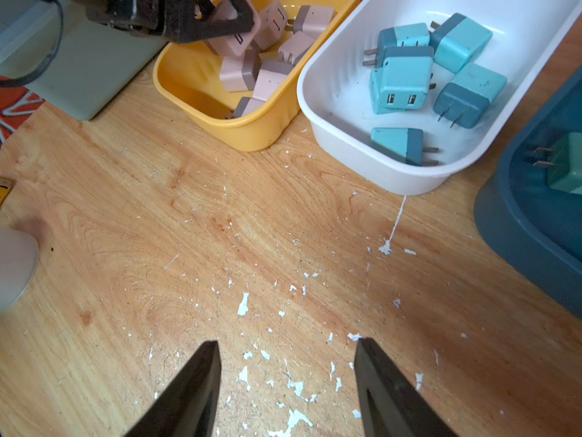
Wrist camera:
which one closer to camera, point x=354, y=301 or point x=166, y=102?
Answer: point x=354, y=301
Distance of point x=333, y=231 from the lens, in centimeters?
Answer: 24.1
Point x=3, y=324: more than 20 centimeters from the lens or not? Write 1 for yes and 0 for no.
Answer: 1
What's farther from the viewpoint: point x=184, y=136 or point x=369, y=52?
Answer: point x=184, y=136
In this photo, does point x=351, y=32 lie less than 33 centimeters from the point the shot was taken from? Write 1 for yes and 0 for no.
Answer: 1
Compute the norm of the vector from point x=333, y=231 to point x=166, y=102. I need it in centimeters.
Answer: 29.5
